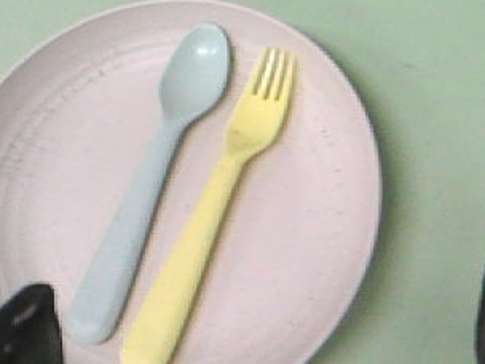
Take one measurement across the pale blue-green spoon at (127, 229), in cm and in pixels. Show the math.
True size ≈ 16.1 cm
Opposite edges: (79, 340), (218, 27)
Apparent size = √((218 - 79)² + (340 - 27)²) = 342 px
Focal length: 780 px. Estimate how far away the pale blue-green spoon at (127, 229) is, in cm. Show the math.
Depth = focal length · true size / apparent size = 780 · 16.1 / 342 = 36.7 cm
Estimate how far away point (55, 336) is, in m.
0.108
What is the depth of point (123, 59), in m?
0.403
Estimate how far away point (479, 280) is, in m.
0.334
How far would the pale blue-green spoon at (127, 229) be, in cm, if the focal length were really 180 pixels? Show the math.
Depth = focal length · true size / apparent size = 180 · 16.1 / 342 = 8.5 cm
